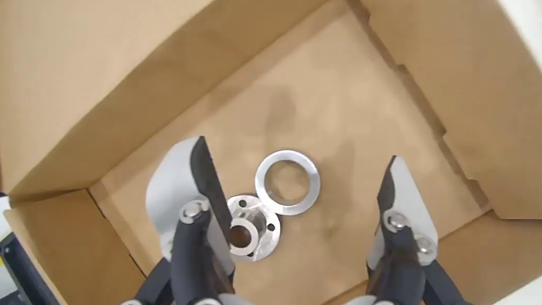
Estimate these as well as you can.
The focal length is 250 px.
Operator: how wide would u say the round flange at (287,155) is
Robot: Just about 0.052 m.
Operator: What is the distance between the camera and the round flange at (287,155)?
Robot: That's 0.193 m.
